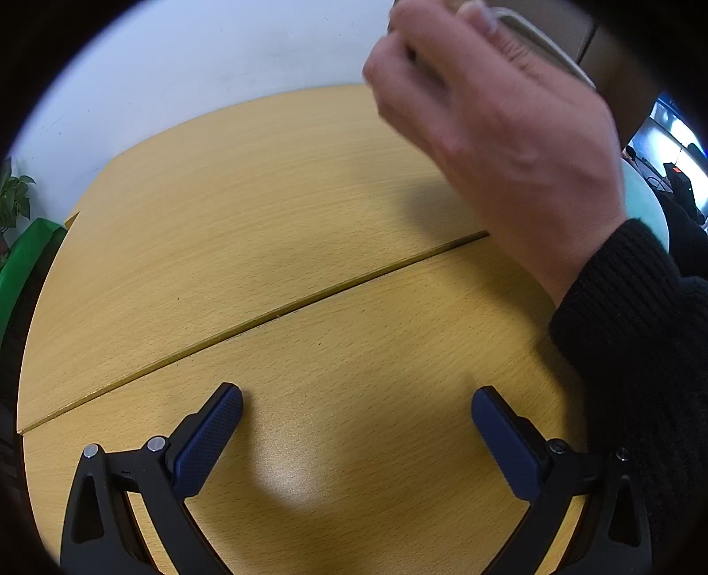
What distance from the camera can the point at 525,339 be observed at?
140mm

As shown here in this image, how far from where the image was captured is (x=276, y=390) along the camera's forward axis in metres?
0.12

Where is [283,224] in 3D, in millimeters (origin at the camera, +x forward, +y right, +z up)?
(193, -53, 61)

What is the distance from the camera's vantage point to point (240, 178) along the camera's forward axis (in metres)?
0.24

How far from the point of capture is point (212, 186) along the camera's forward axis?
0.780 ft

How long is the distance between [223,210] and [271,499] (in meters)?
0.22

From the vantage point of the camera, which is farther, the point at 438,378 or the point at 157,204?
the point at 157,204

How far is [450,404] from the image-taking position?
0.12 meters

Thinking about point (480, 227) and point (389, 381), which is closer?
point (389, 381)

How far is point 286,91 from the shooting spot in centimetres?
62.8

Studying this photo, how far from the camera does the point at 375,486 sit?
3.88 inches

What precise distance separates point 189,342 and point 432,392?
0.14 m

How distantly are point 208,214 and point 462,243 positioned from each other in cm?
21.1

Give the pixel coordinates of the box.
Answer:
(615, 62)

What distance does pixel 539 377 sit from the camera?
12.6 cm

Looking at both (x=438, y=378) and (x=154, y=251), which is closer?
(x=438, y=378)

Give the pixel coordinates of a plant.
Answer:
[16,199]

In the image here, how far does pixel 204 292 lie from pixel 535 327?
0.697 ft

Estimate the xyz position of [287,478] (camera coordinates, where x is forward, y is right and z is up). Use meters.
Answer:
(0.100, -0.030, -0.076)
